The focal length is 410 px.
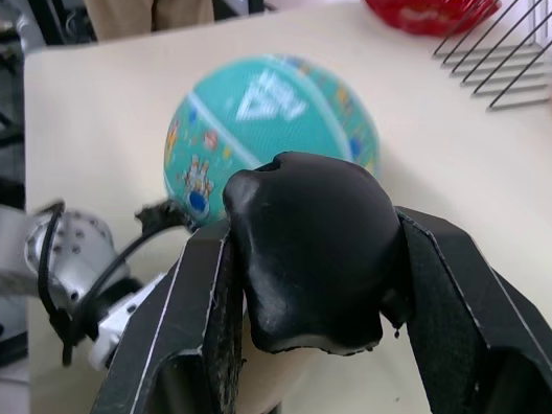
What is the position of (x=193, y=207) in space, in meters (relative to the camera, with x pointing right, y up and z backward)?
(-0.058, 0.000, -0.286)

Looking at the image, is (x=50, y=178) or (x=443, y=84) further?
(x=443, y=84)

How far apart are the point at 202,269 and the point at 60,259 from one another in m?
0.242

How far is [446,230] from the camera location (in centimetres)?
7.7

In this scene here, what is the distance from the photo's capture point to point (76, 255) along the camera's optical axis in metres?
0.275

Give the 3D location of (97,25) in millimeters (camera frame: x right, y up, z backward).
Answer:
(-490, 498, -1101)

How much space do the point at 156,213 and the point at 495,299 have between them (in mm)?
242

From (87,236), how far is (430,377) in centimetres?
26.4

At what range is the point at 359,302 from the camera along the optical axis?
3.00 inches

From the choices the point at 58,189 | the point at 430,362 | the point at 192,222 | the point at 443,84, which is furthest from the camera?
the point at 443,84

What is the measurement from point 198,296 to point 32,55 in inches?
28.91

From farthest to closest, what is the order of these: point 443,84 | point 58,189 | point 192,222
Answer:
point 443,84 > point 58,189 > point 192,222

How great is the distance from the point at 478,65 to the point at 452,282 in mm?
613

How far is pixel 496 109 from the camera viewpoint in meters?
0.522

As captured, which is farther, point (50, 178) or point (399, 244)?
point (50, 178)

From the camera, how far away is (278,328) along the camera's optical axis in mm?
73

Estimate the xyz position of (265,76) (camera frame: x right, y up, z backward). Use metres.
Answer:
(-0.008, 0.089, -0.278)

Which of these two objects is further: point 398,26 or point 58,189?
point 398,26

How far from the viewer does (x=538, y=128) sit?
1.628ft

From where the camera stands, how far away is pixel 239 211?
0.265ft

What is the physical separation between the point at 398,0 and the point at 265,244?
80.9 cm

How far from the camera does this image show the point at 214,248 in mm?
75

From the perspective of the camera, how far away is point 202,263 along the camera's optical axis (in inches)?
2.78
